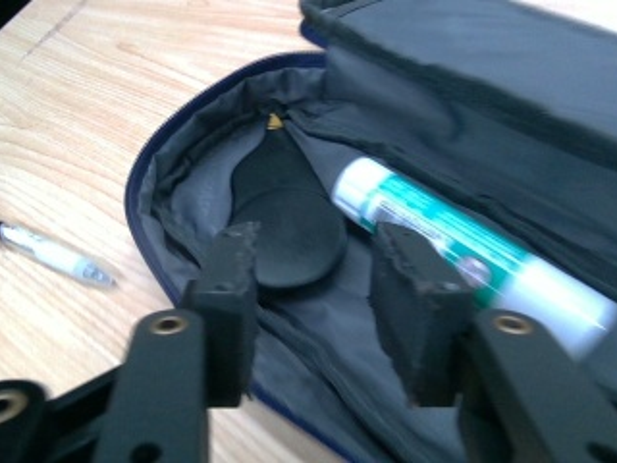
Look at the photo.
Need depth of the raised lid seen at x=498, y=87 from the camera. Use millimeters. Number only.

147

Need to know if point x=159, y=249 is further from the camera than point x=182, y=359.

Yes.

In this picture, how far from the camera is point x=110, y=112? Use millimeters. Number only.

271

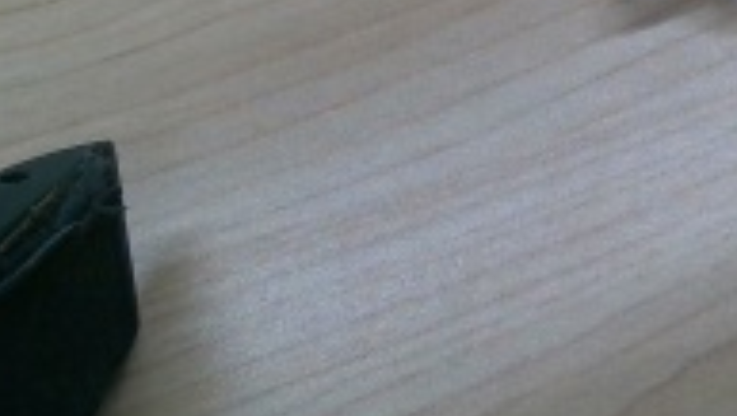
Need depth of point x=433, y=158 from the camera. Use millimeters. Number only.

104

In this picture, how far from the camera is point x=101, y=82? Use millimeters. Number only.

113

